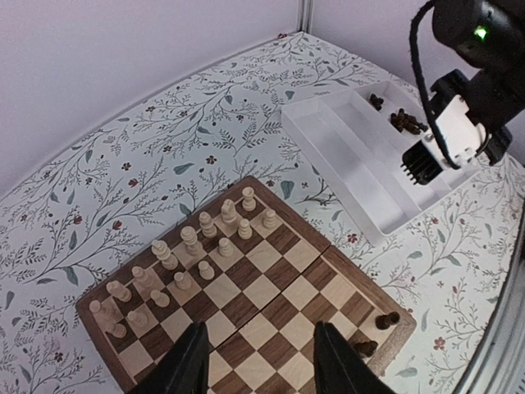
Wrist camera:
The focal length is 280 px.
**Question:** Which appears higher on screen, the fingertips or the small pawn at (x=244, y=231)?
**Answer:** The small pawn at (x=244, y=231).

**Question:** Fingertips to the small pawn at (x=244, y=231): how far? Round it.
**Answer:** About 9 inches.

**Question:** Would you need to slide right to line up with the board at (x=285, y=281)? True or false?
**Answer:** True.

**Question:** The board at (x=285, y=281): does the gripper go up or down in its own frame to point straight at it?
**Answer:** Down.

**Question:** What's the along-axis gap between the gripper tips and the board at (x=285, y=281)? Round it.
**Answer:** About 6 inches.

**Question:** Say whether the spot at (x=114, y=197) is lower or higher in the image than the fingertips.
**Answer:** Higher.

